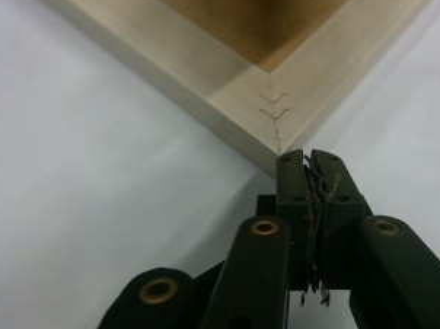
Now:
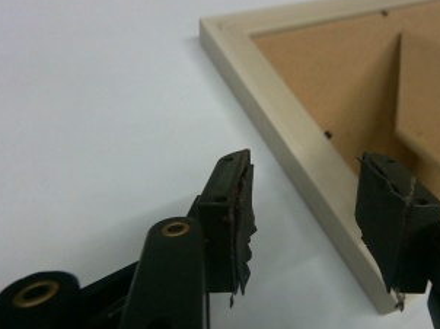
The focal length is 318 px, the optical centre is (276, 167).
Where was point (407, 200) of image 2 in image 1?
on the gripper
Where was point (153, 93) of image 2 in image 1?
out of view
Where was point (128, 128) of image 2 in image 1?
out of view
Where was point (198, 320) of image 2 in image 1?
on the gripper
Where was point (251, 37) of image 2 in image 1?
out of view
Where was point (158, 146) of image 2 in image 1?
out of view
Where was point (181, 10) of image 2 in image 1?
out of view
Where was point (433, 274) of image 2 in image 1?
on the gripper
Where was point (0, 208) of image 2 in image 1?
out of view
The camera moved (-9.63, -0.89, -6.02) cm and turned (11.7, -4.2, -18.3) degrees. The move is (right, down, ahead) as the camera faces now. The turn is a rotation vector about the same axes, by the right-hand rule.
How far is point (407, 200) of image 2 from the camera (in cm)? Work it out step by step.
Match in image 1: it moves with the camera, so can't triangulate
Depth ≈ 7.6 cm
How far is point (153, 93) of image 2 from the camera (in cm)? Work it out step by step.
Match in image 1: out of view, so can't triangulate
Depth ≈ 19.4 cm
